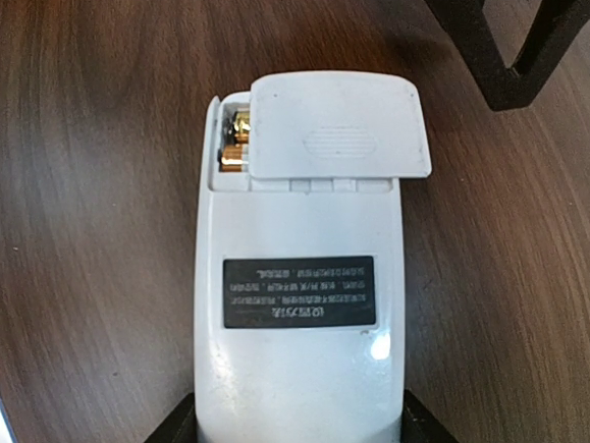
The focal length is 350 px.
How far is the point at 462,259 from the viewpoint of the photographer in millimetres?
111

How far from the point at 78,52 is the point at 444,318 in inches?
6.89

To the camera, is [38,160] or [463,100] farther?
[463,100]

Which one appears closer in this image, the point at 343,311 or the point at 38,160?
the point at 343,311

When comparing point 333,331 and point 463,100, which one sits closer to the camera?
point 333,331

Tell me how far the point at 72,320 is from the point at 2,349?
3.7 centimetres

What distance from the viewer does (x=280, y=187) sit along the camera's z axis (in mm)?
88

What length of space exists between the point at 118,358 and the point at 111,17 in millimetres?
136

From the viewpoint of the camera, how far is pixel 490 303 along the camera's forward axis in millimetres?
109

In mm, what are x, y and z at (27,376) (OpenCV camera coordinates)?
(-95, 54, 87)

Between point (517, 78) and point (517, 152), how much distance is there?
0.172 ft

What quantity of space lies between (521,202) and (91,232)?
0.160 m

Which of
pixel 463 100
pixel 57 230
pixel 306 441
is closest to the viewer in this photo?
pixel 306 441

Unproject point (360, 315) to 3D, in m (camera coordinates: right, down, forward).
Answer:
(0.016, 0.023, 0.080)

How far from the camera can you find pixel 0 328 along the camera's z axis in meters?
0.089

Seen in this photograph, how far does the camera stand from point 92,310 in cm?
9.6

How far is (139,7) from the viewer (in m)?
0.119

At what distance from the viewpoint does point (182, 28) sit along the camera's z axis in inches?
4.67

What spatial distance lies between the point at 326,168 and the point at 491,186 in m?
0.075

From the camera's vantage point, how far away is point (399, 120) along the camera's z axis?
0.091m

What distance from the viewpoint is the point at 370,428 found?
74 mm

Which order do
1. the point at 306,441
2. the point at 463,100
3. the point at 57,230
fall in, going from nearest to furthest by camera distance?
the point at 306,441 → the point at 57,230 → the point at 463,100

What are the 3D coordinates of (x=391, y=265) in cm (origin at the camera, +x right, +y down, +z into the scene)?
(2.4, 1.1, 8.4)
